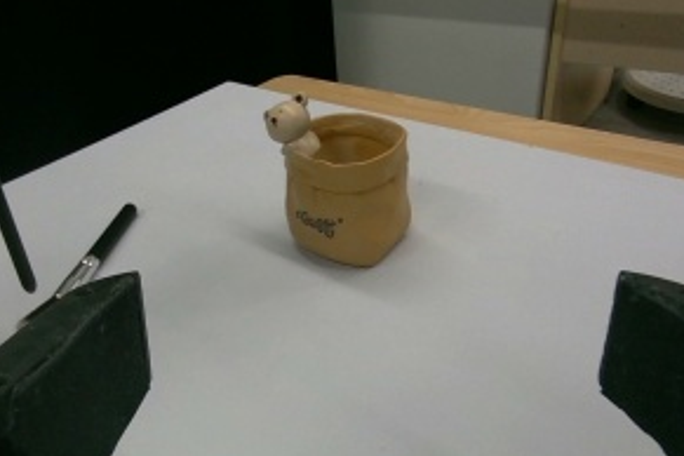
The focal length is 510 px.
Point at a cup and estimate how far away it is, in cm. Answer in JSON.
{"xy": [349, 191], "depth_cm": 29.8}
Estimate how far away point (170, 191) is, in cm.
45.1
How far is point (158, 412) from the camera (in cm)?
26.4
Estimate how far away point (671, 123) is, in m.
1.670
